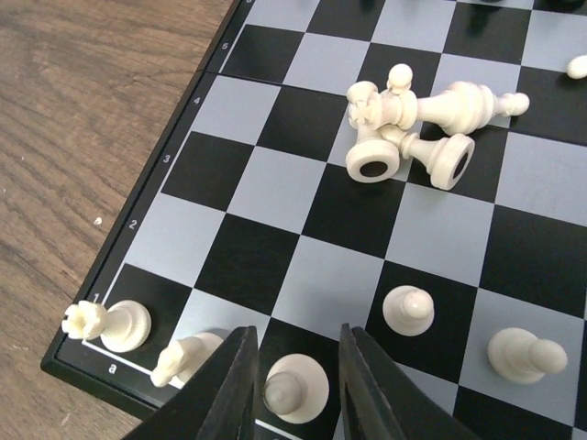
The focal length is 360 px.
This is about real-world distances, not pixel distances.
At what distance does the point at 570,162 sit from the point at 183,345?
146 millimetres

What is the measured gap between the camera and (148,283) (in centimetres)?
13.6

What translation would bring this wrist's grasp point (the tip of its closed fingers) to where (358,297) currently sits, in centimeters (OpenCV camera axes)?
(2.1, -0.8, 2.8)

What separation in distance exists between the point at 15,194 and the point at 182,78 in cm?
10.4

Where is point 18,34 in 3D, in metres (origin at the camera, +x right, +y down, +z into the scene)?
(-0.173, -0.117, 0.224)

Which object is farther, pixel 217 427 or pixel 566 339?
pixel 566 339

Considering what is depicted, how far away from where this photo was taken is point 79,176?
7.06 inches

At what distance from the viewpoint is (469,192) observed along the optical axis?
13.0cm

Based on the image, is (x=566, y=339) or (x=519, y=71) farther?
(x=519, y=71)

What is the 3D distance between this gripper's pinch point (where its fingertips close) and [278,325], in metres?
0.029

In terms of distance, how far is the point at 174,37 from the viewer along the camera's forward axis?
0.204 metres

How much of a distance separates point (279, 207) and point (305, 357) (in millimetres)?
56

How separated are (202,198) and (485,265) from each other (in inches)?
4.26

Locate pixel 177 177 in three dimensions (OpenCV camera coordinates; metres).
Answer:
(-0.048, -0.018, 0.152)

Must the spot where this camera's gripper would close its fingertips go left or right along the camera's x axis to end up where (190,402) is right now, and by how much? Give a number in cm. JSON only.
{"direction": "left", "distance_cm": 1.8}

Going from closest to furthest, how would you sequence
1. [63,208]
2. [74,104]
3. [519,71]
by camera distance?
1. [519,71]
2. [63,208]
3. [74,104]

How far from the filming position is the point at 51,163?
0.605 ft

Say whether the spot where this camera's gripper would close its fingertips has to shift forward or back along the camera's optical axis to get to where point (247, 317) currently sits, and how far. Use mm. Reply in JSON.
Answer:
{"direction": "forward", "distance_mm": 31}

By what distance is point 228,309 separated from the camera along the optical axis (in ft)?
0.421

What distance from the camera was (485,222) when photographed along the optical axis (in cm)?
12.6

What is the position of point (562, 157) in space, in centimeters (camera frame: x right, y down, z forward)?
(10.0, -2.3, 13.0)

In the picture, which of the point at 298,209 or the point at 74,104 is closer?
the point at 298,209

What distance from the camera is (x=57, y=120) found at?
7.66 inches

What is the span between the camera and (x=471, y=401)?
0.107m

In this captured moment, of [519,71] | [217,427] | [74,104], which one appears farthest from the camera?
[74,104]

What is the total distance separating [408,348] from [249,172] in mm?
88
